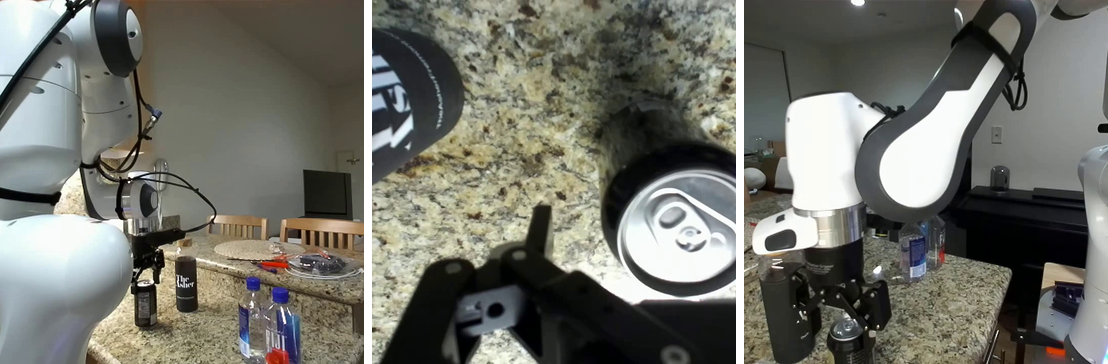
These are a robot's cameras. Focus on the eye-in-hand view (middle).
the dark can at <689, 232> range from camera: 13.1 centimeters
range to the spot at pixel <434, 201>: 27.4 centimeters
distance camera to the spot at pixel <502, 166>: 25.9 centimeters
range to the spot at pixel <527, 74>: 23.5 centimeters
point-to-point distance the dark can at <689, 232>–the spot at pixel <502, 166>: 15.6 centimeters
line length the spot at pixel <434, 201> to the spot at pixel <447, 160>: 3.4 centimeters
